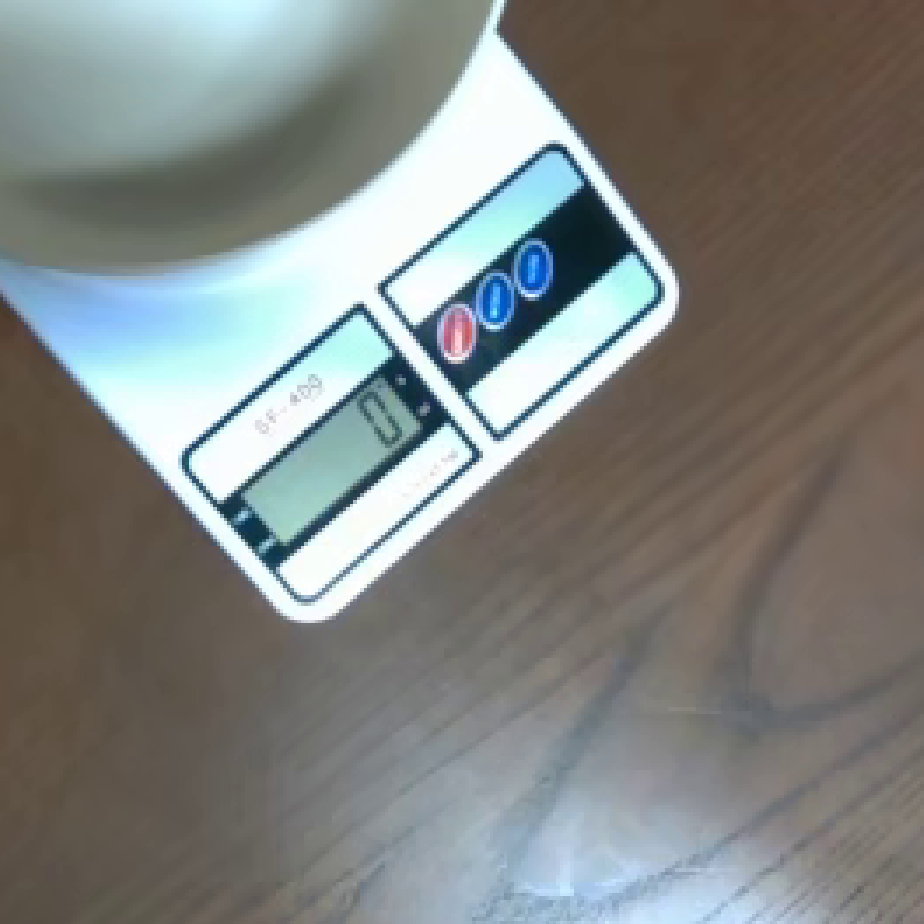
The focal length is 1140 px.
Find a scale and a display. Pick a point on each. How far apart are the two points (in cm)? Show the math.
Scale: pixel (330, 372), depth: about 31.7 cm
Display: pixel (369, 428), depth: about 32.2 cm
Offset across the image: about 1.8 cm
Depth offset = 32.2 - 31.7 = 0.5 cm
Distance = sqrt(offset across the image^2 + depth offset^2) = sqrt(1.8^2 + 0.5^2) = 1.9 cm
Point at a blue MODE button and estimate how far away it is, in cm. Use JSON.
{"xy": [533, 264], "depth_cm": 32.4}
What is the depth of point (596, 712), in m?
0.350
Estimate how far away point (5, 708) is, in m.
0.330
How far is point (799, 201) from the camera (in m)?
0.350
